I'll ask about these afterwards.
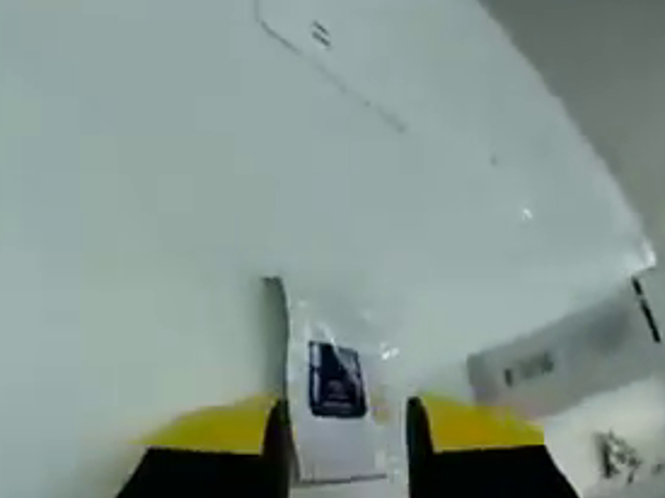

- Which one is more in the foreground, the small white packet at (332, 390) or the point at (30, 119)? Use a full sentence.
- Of the two, the small white packet at (332, 390) and the point at (30, 119), the one nearest the camera is the point at (30, 119).
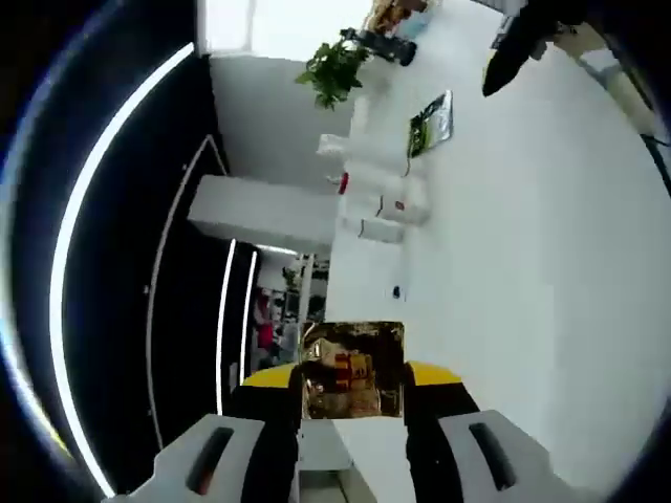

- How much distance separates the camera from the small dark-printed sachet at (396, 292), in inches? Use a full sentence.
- Relative to the camera, the small dark-printed sachet at (396, 292) sits at a depth of 16.1 in.
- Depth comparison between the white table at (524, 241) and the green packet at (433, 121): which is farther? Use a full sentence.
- Of the white table at (524, 241) and the green packet at (433, 121), the one sitting further away is the green packet.
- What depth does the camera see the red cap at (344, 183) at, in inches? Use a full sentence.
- The red cap at (344, 183) lies at roughly 16.2 in from the camera.
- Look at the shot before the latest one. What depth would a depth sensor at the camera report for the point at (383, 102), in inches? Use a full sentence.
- The point at (383, 102) has a depth from the camera of 11.2 in.
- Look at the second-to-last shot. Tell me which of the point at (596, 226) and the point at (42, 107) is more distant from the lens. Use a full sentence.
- Comparing how far the point at (596, 226) and the point at (42, 107) are from the camera, the farther is the point at (596, 226).
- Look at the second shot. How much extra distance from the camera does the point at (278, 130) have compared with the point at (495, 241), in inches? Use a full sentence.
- Behind the point at (495, 241), at a greater camera distance, sits the point at (278, 130), by 92.9 in.
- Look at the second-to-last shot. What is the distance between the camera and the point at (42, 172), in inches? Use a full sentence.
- From the lens, the point at (42, 172) is about 4.3 in away.
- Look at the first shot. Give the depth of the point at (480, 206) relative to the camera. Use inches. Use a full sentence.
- The photo places the point at (480, 206) at a depth of 13.0 in.
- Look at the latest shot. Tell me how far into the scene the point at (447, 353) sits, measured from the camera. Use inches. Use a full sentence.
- Along the camera's viewing axis, the point at (447, 353) is 9.6 in out.
